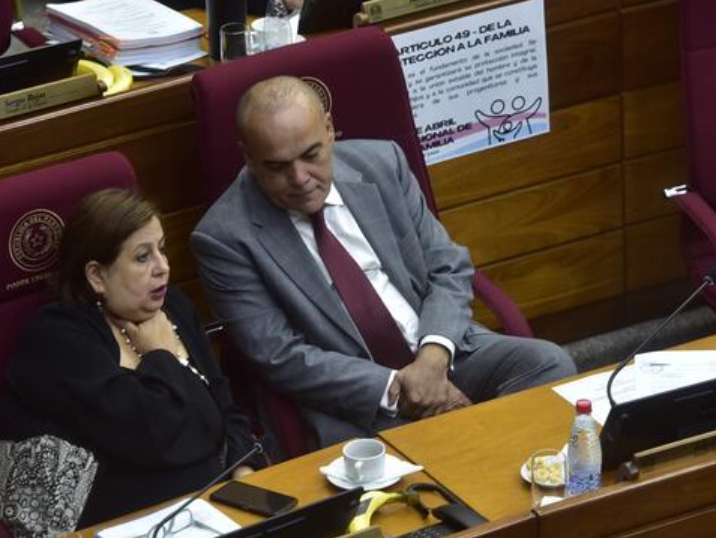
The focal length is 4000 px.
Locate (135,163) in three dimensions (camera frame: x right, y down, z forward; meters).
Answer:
(-0.43, -0.21, 7.82)

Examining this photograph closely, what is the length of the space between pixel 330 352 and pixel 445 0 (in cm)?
130

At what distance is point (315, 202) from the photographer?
7340mm

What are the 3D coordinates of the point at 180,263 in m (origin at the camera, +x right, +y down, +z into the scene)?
(-0.36, -0.01, 8.09)

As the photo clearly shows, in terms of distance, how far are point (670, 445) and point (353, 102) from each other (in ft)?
6.90

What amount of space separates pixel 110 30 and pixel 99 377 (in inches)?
73.5

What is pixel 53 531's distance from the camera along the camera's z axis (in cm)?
648

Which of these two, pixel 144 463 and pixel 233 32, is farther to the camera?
pixel 233 32

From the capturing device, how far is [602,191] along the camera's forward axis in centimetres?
900

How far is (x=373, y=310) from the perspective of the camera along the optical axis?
7.44 meters

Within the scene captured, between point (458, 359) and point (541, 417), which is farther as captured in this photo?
point (458, 359)

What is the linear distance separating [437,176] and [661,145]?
72 cm

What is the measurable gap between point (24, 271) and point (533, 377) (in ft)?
3.59

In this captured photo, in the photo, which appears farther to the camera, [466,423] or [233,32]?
[233,32]

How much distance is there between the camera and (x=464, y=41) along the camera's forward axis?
837cm

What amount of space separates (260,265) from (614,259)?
2013 millimetres

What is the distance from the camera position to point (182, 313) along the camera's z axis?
7067 mm

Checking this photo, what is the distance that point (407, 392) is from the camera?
7275 mm

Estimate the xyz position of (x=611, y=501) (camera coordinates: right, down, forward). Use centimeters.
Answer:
(36, 33, 566)

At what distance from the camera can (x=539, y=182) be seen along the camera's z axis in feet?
29.0

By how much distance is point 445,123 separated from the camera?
27.8 feet
